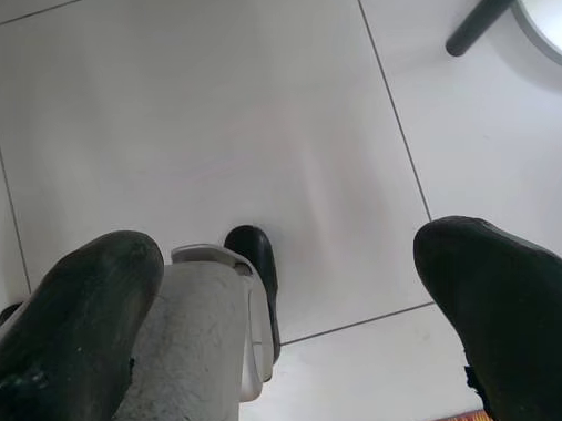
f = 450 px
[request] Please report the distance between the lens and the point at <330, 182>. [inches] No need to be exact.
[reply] 24 inches
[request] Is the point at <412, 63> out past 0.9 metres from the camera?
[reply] no
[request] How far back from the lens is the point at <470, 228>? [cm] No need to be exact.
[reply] 9 centimetres
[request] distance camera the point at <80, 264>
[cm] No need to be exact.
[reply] 7 centimetres
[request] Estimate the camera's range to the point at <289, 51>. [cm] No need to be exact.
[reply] 61 centimetres
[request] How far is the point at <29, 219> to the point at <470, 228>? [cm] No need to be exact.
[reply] 63 centimetres
